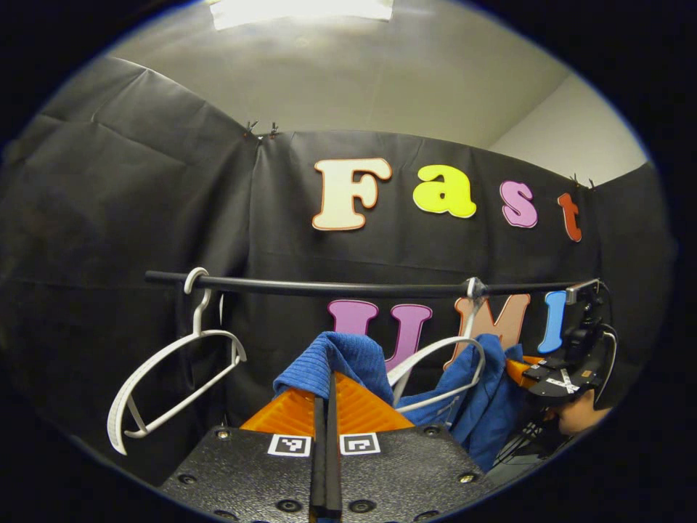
> Guess how far the spot at column 447, row 314 is from the lens.
around 26.1 inches
> the depth at the spot at column 177, row 214?
around 18.6 inches
> Give me the depth of the black rail at column 332, row 287.
around 9.3 inches
